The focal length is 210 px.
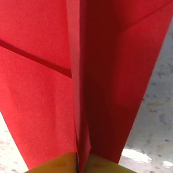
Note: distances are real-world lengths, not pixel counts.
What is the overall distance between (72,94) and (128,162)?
52 mm

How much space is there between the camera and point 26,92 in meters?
0.12

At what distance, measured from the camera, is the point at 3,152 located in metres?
0.13

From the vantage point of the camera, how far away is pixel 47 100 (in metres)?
0.11

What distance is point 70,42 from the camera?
0.10 metres

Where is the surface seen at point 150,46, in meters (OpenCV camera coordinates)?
(0.030, -0.019, 0.102)

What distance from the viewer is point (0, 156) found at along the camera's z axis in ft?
0.45

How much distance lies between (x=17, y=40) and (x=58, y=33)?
22 mm

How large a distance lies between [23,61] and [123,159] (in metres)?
0.08

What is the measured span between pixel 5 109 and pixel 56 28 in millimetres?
55

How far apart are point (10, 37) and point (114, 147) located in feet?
0.26

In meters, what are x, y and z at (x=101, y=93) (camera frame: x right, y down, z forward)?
(0.007, 0.003, 0.105)

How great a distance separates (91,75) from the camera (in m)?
0.10

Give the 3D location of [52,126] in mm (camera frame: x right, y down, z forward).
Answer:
(-19, 22, 117)

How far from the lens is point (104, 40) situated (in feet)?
0.33

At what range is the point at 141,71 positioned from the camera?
0.10 meters

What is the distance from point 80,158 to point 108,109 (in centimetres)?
3.2

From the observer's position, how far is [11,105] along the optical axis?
0.12 m
